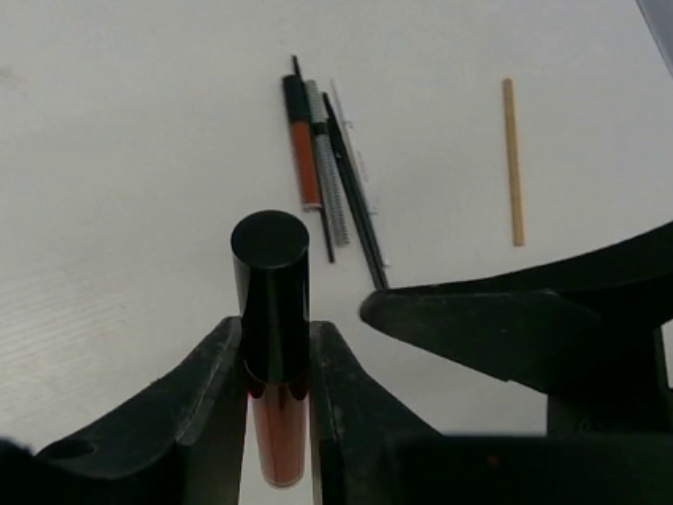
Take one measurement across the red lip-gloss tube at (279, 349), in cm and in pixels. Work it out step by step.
Real size ~ 1.3 cm
Edge pixels: (240, 349), (308, 349)
Size in the image = 308 - 240 = 68 px
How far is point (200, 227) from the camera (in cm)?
41.2
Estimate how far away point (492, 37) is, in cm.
55.0
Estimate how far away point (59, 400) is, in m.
0.357
